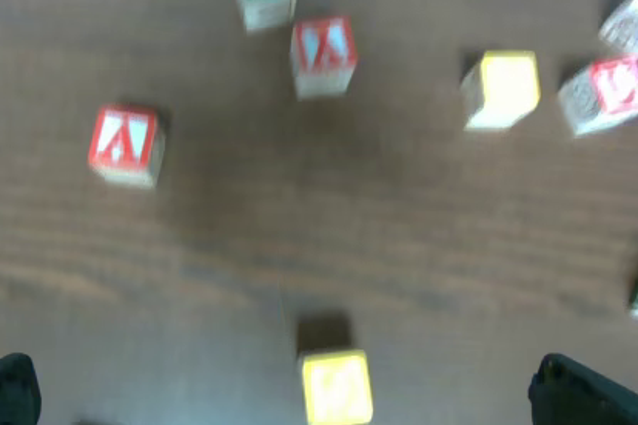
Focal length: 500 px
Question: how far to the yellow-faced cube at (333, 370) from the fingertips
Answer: About 15.1 cm.

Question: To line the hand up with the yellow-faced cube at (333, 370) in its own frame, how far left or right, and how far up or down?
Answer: 2.5 cm right / 10.2 cm down.

